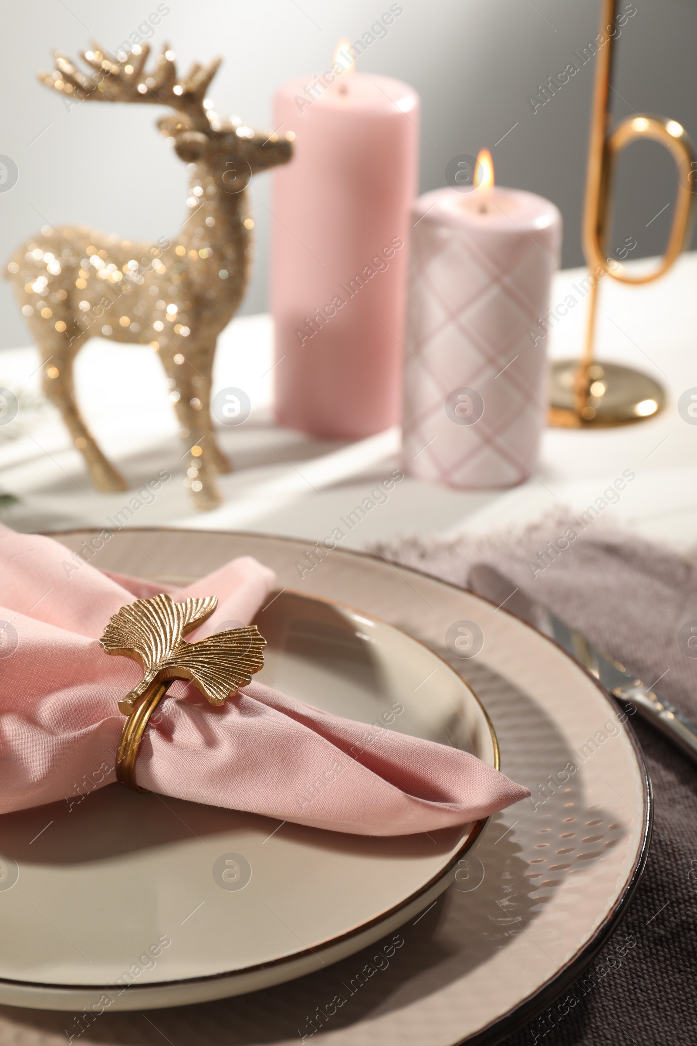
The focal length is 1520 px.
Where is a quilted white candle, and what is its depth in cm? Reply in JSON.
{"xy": [478, 336], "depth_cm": 67.1}
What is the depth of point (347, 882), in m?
0.42
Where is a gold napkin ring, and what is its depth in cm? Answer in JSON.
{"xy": [174, 661], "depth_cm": 43.9}
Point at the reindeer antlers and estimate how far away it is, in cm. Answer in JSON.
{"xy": [137, 82], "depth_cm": 62.2}
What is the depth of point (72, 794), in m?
0.43
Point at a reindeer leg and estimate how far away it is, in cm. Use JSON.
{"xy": [193, 433], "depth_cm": 67.4}
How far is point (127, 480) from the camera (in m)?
0.70
